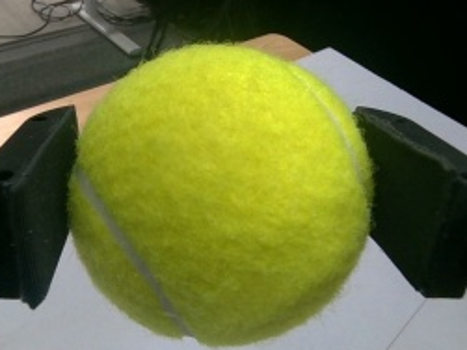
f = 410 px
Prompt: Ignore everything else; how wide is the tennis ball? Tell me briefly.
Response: Around 6.8 centimeters, I'd say.

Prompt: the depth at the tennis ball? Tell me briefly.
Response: Close to 7.8 centimeters.

